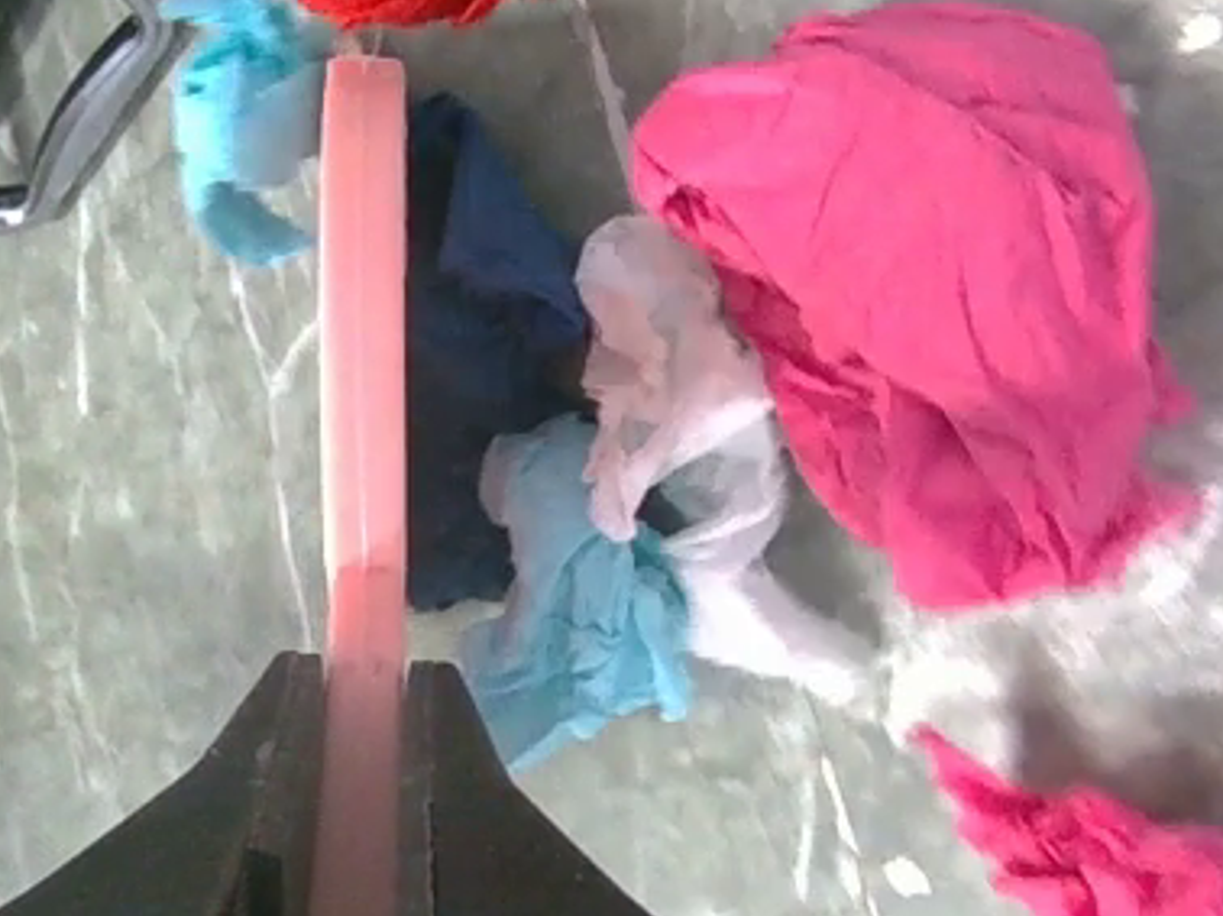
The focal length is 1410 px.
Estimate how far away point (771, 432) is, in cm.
18.3
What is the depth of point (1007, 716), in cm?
19.8
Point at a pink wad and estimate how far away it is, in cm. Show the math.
Pixel: (891, 173)
Endpoints: (821, 18), (1076, 588)
Size in the image = sqrt((1076 - 821)^2 + (588 - 18)^2) = 624 px
Actual size: about 6.8 cm
Distance from the camera = focal length * actual size / size in the image = 1410 * 6.8 / 624 = 15.4 cm
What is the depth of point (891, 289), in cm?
14.7
